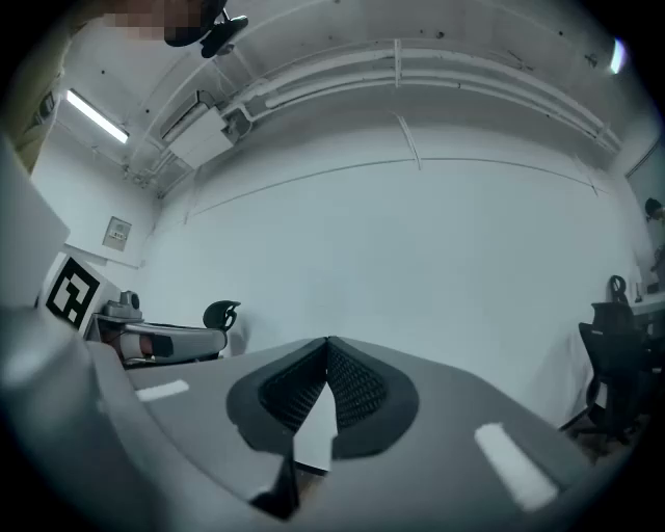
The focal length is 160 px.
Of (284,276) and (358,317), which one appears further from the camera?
(284,276)

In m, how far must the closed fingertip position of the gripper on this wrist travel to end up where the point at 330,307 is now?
0.803

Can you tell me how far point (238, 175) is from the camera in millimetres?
1483

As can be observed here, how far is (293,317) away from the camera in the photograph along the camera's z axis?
931 millimetres

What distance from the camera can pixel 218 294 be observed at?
45.49 inches

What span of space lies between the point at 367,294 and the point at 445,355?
54.4 cm

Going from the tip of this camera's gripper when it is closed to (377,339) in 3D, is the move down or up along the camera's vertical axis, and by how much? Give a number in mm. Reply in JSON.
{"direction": "down", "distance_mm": 352}

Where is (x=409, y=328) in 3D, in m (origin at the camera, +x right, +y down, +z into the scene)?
(0.409, 0.344, 0.741)

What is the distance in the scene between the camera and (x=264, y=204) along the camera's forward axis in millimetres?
1232

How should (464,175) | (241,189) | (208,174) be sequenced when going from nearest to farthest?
(464,175) → (241,189) → (208,174)

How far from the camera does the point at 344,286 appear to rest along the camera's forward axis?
2.926 ft

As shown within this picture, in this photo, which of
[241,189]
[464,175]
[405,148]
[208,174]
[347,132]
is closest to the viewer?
[464,175]

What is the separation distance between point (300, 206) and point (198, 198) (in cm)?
170.5

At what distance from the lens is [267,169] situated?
4.413 ft

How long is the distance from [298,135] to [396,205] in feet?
4.305

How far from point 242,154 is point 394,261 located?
214.2cm

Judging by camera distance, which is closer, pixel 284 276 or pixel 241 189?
pixel 284 276

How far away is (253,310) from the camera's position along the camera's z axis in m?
1.026

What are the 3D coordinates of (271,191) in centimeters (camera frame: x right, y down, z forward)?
(-51.9, -62.0, 124.6)

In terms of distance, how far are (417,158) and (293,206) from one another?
0.998 m

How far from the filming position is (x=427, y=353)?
0.681 m

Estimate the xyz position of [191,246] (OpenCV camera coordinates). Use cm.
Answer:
(-160.9, -19.0, 145.3)

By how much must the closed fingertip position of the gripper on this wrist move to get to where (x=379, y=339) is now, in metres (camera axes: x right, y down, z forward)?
(0.262, 0.352, 0.664)

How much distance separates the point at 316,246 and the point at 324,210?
26.7 centimetres

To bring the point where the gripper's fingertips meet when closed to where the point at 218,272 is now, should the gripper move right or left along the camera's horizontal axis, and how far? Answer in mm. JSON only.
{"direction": "left", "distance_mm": 986}

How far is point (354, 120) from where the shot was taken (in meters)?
1.222

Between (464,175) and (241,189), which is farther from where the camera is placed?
(241,189)
